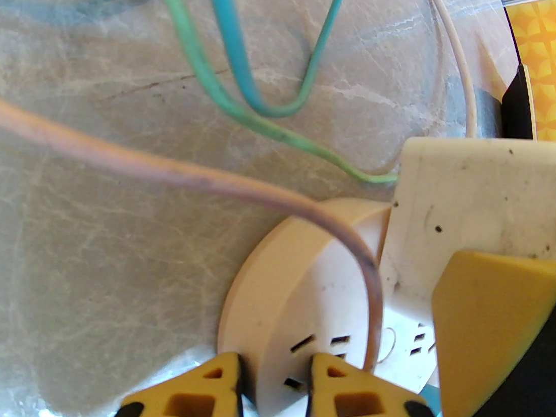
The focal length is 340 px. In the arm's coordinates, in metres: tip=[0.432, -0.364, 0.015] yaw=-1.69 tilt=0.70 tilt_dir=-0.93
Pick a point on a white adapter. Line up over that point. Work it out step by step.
White adapter: at (503, 196)
Going straight down, the gripper lands at: (246, 351)
Gap right in the picture ≈ 0.033 m
Gap up in the picture ≈ 0.046 m
Picture right, in the arm's axes = (cos(yaw), sin(yaw)) = (cos(-1.69), sin(-1.69)) = (-0.119, -0.993)
Picture up, in the arm's axes = (-sin(yaw), cos(yaw)) = (0.993, -0.119)
Move = gap right * picture right + gap up * picture up = 0.033 * (-0.119, -0.993) + 0.046 * (0.993, -0.119) = (0.042, -0.038) m
New position = tip + move = (0.432, -0.364) + (0.042, -0.038) = (0.474, -0.402) m
Length of the move = sqrt(0.042^2 + (-0.038)^2) = 0.057 m
Already lined up (within 0.02 m)? 0.057 >= 0.02, so no
